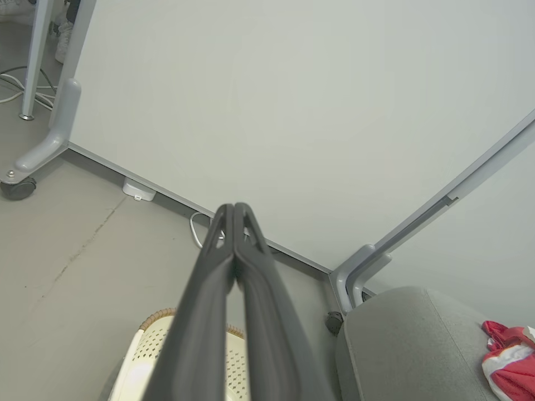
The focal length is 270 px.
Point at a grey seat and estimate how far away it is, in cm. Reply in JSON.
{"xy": [411, 346], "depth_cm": 53.0}
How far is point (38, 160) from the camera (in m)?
0.626
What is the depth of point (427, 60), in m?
0.581
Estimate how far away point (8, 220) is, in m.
0.561
